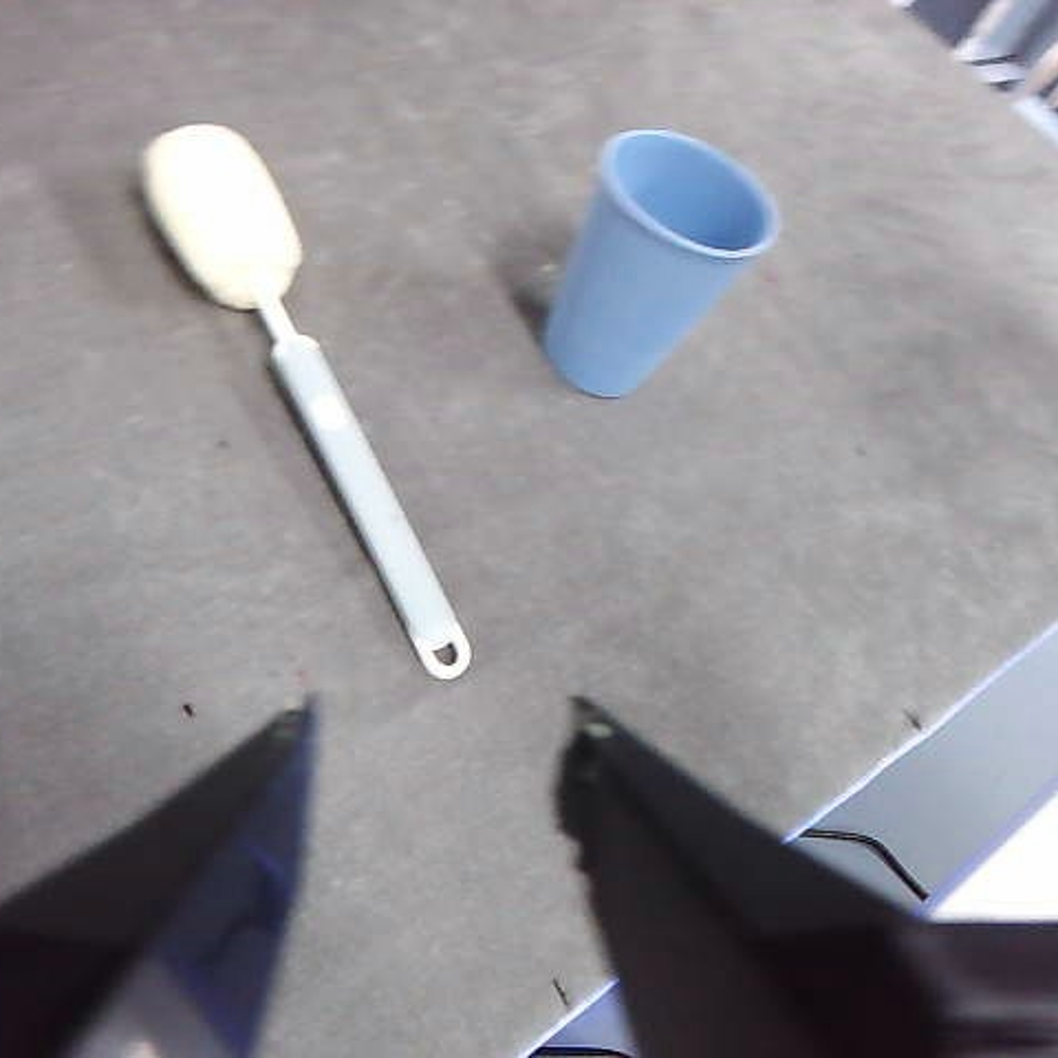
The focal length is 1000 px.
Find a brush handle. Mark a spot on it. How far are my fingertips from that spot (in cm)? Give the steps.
Where the fingertips would meet: pixel (441, 732), depth ≈ 13.3 cm
Brush handle: pixel (300, 364), depth ≈ 42.1 cm
Forward = object depth - fingertip depth = 42.1 - 13.3 = 28.8 cm
Right of the fingertips ≈ -5.9 cm
Down from the fingertips ≈ -9.7 cm
Total distance = sqrt(forward^2 + right^2 + down^2) = sqrt(28.8^2 + (-5.9)^2 + (-9.7)^2) = 31.0 cm
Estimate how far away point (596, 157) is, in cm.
62.2
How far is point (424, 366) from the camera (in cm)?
47.7
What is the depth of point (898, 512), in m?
0.53
